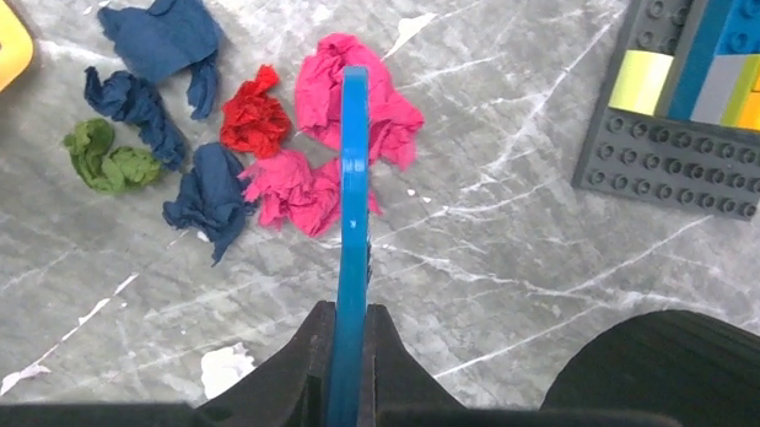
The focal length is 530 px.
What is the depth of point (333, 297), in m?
0.325
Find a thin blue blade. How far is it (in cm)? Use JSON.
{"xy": [352, 177], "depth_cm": 16.2}
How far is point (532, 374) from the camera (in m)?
0.369
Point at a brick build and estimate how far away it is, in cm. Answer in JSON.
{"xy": [753, 91], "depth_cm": 22.9}
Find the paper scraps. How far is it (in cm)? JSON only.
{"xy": [253, 122], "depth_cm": 26.3}
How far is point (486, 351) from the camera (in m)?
0.357
